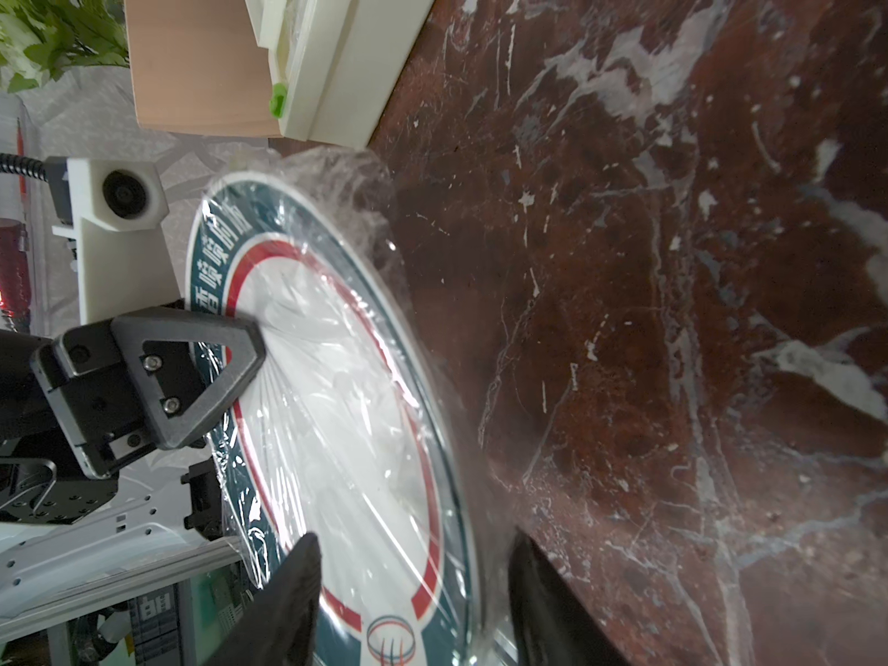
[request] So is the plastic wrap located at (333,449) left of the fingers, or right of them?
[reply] left
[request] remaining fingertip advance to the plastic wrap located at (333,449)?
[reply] 4.4 centimetres
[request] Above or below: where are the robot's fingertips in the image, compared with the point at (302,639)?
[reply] above
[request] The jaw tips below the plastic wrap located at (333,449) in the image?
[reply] yes
